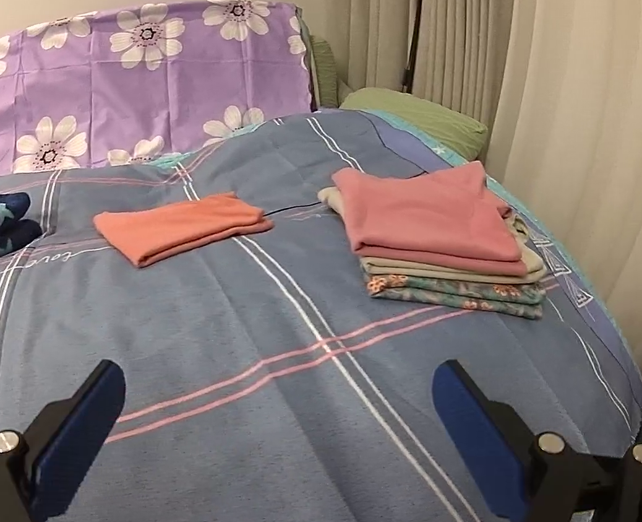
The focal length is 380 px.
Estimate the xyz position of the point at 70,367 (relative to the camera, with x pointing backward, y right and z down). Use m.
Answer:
(-0.277, -0.220, 0.098)

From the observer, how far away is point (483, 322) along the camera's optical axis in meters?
0.387

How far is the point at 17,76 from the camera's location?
2.549 ft

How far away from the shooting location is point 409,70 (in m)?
1.201

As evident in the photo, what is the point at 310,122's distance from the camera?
838 millimetres

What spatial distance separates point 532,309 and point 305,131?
623 mm

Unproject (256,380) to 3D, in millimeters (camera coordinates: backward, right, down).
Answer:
(-293, -50, 96)

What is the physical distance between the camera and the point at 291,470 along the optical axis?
9.21 inches

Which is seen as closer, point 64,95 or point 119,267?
point 119,267

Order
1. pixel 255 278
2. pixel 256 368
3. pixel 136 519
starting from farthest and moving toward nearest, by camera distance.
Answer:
1. pixel 255 278
2. pixel 256 368
3. pixel 136 519

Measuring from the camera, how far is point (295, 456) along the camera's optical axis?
9.54 inches

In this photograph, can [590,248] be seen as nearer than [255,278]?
No

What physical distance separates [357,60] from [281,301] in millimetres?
1333

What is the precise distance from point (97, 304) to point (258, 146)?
54.3 cm

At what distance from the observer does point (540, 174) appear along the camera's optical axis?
839 millimetres

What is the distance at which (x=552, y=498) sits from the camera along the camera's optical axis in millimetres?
52

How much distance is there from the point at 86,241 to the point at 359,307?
1.356ft

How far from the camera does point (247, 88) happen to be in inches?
44.46

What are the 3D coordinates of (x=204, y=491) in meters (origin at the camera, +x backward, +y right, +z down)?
(-0.215, -0.074, 0.157)

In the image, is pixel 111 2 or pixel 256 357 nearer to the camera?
pixel 256 357

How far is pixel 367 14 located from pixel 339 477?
1.496m

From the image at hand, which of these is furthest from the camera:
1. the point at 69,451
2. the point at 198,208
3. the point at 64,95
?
the point at 64,95

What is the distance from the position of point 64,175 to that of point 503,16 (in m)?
1.184
